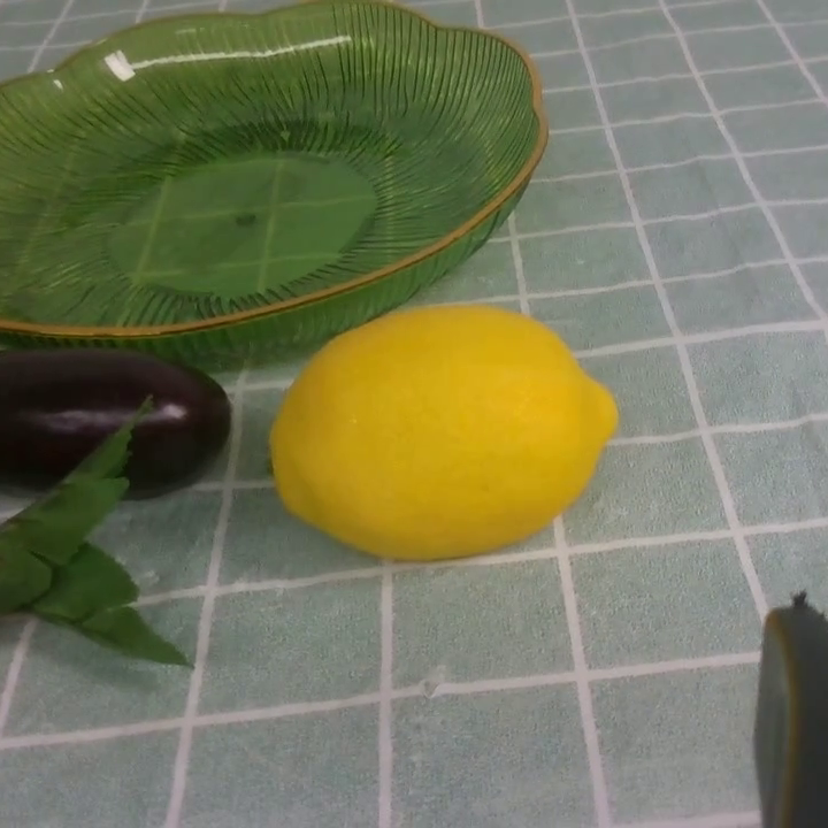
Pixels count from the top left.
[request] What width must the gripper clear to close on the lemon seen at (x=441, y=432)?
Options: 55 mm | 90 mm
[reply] 90 mm
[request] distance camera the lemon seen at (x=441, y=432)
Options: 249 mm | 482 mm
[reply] 249 mm
